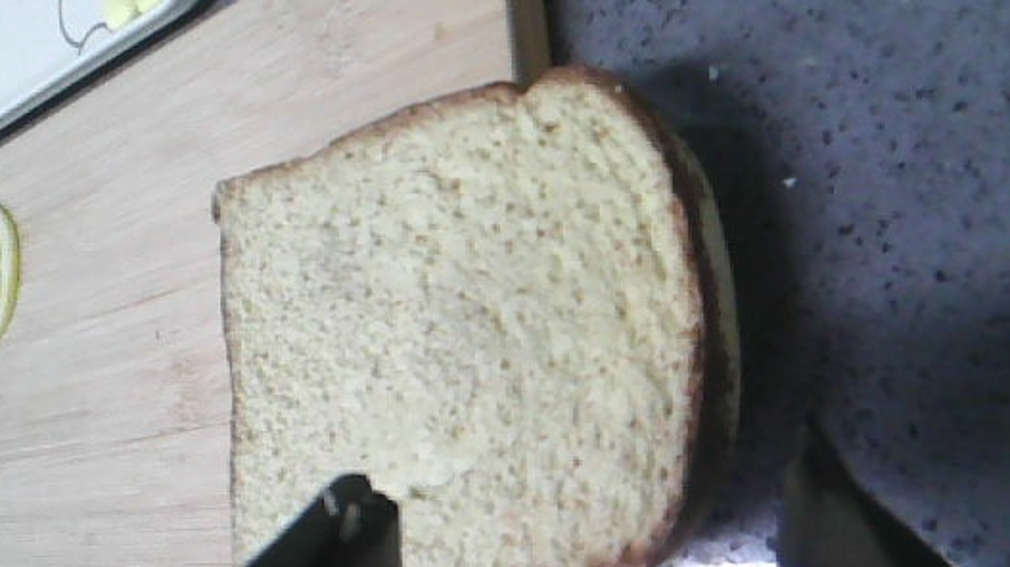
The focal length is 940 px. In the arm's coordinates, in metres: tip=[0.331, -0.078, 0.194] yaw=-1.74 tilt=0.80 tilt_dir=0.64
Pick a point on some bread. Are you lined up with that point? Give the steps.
Bread: pixel (482, 309)
Where the gripper would land if lowered vertically: (849, 494)
Error right in the image ≈ -0.063 m
Error up in the image ≈ 0.039 m
Image right, in the arm's axes = (cos(yaw), sin(yaw)) = (cos(-1.74), sin(-1.74)) = (-0.168, -0.986)
Image up, in the arm's axes = (-sin(yaw), cos(yaw)) = (0.986, -0.168)
Move = error right × image right + error up × image up = -0.063 × (-0.168, -0.986) + 0.039 × (0.986, -0.168) = (0.049, 0.056) m
New position = tip + move = (0.331, -0.078) + (0.049, 0.056) = (0.380, -0.022) m
Length of the move = √(0.049² + 0.056²) = 0.074 m
Lined up (within 0.02 m)? 0.074 ≥ 0.02, so no
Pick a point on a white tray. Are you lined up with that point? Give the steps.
White tray: pixel (35, 33)
Where the gripper would land if lowered vertically: (849, 494)
Error right in the image ≈ -0.348 m
Error up in the image ≈ 0.191 m
Image right, in the arm's axes = (cos(yaw), sin(yaw)) = (cos(-1.74), sin(-1.74)) = (-0.168, -0.986)
Image up, in the arm's axes = (-sin(yaw), cos(yaw)) = (0.986, -0.168)
Move = error right × image right + error up × image up = -0.348 × (-0.168, -0.986) + 0.191 × (0.986, -0.168) = (0.247, 0.311) m
New position = tip + move = (0.331, -0.078) + (0.247, 0.311) = (0.578, 0.233) m
Length of the move = √(0.247² + 0.311²) = 0.397 m
Lined up (within 0.02 m)? 0.397 ≥ 0.02, so no
